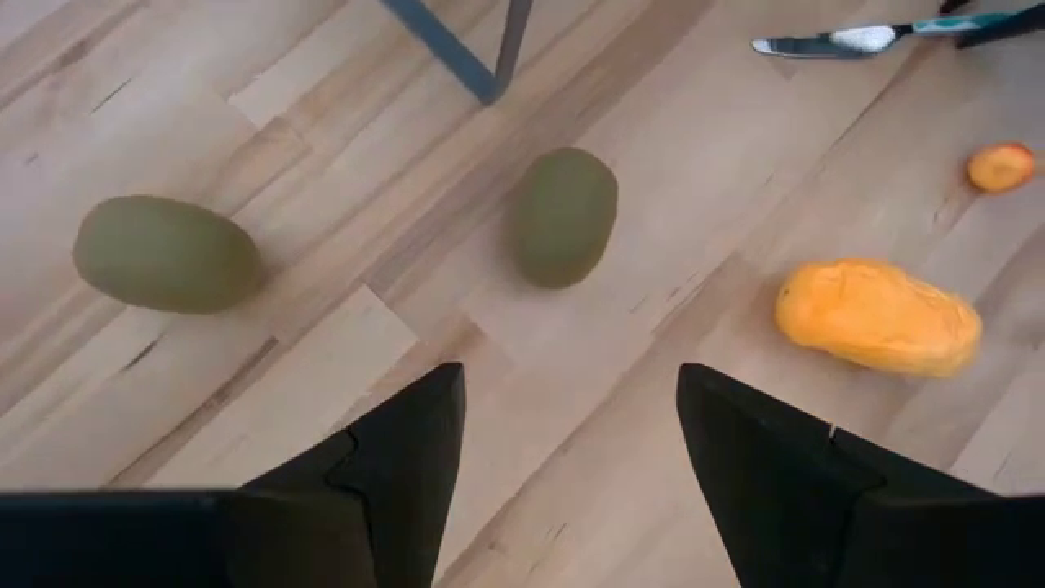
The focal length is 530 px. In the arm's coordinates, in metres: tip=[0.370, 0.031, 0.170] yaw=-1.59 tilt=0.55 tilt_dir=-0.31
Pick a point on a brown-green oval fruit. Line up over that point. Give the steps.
Brown-green oval fruit: pixel (165, 253)
Going straight down, the gripper lands at: (490, 392)
Error right in the image ~ -0.144 m
Error up in the image ~ 0.057 m
Image right, in the arm's axes = (cos(yaw), sin(yaw)) = (cos(-1.59), sin(-1.59)) = (-0.019, -1.000)
Image up, in the arm's axes = (-sin(yaw), cos(yaw)) = (1.000, -0.019)
Move = error right * image right + error up * image up = -0.144 * (-0.019, -1.000) + 0.057 * (1.000, -0.019) = (0.060, 0.143) m
Target = tip + move = (0.370, 0.031) + (0.060, 0.143) = (0.430, 0.174) m
Distance to move = sqrt(0.060**2 + 0.143**2) = 0.155 m
Already lined up (within 0.02 m)? 0.155 >= 0.02, so no
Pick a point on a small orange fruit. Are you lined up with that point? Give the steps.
Small orange fruit: pixel (1000, 169)
Going straight down, the gripper lands at: (490, 392)
Error right in the image ~ 0.304 m
Error up in the image ~ 0.133 m
Image right, in the arm's axes = (cos(yaw), sin(yaw)) = (cos(-1.59), sin(-1.59)) = (-0.019, -1.000)
Image up, in the arm's axes = (-sin(yaw), cos(yaw)) = (1.000, -0.019)
Move = error right * image right + error up * image up = 0.304 * (-0.019, -1.000) + 0.133 * (1.000, -0.019) = (0.127, -0.307) m
Target = tip + move = (0.370, 0.031) + (0.127, -0.307) = (0.497, -0.276) m
Distance to move = sqrt(0.127**2 + (-0.307)**2) = 0.332 m
Lined up (within 0.02 m)? 0.332 >= 0.02, so no
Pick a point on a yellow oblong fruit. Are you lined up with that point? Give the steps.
Yellow oblong fruit: pixel (858, 311)
Going straight down, the gripper lands at: (490, 392)
Error right in the image ~ 0.179 m
Error up in the image ~ 0.040 m
Image right, in the arm's axes = (cos(yaw), sin(yaw)) = (cos(-1.59), sin(-1.59)) = (-0.019, -1.000)
Image up, in the arm's axes = (-sin(yaw), cos(yaw)) = (1.000, -0.019)
Move = error right * image right + error up * image up = 0.179 * (-0.019, -1.000) + 0.040 * (1.000, -0.019) = (0.037, -0.180) m
Target = tip + move = (0.370, 0.031) + (0.037, -0.180) = (0.407, -0.149) m
Distance to move = sqrt(0.037**2 + (-0.180)**2) = 0.184 m
Lined up (within 0.02 m)? 0.184 >= 0.02, so no
